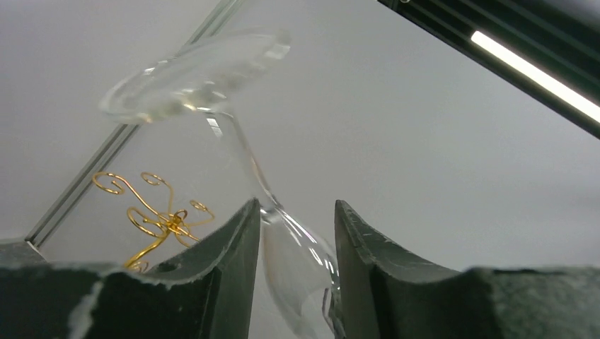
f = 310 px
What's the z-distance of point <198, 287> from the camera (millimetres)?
57 mm.
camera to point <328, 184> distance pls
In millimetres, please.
664 mm.
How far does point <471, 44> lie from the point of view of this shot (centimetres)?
228 cm.
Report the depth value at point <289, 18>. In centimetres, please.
72 cm.
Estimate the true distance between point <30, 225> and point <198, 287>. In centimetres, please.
88 cm.
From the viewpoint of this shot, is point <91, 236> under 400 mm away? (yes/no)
No.
